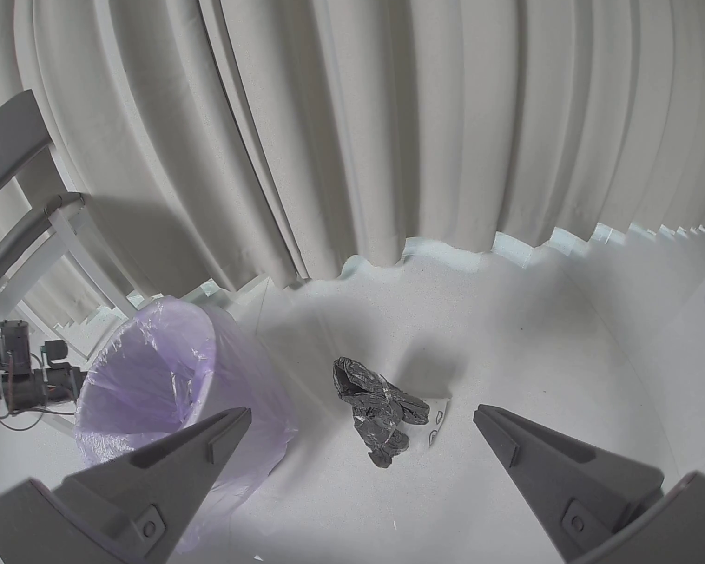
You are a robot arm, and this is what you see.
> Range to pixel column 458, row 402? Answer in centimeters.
34.7cm
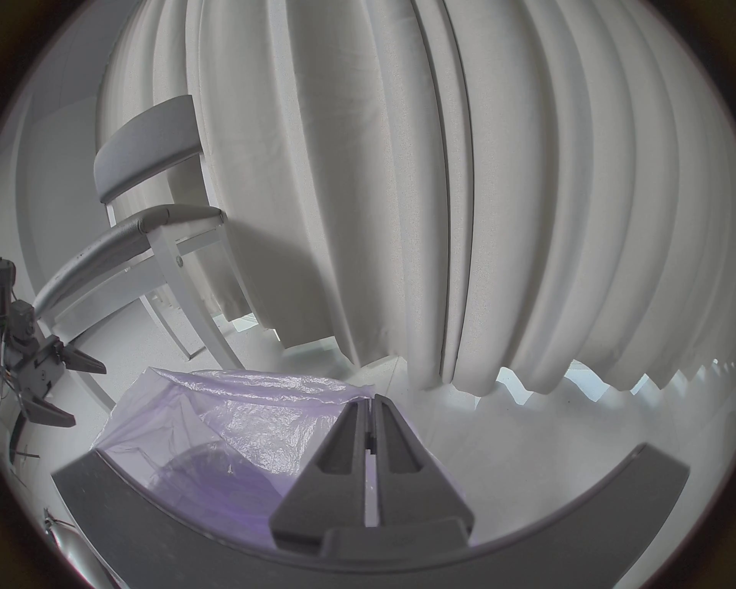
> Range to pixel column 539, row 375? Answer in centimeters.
27.8cm
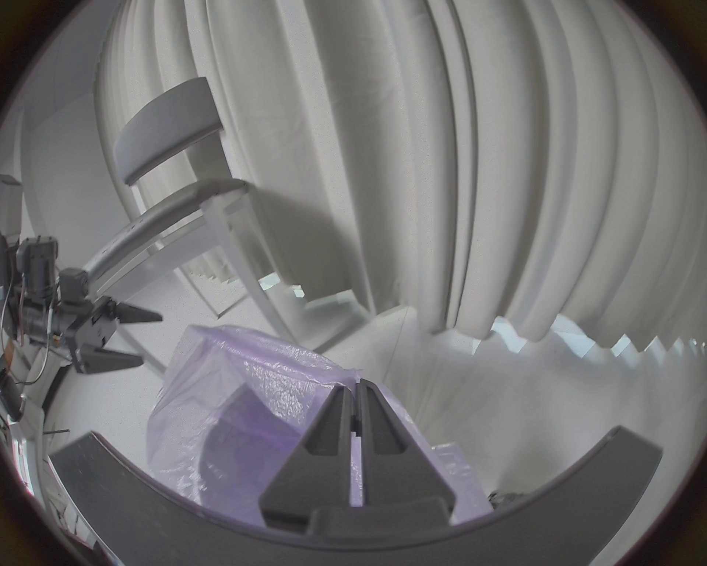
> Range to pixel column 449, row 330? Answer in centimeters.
45.2cm
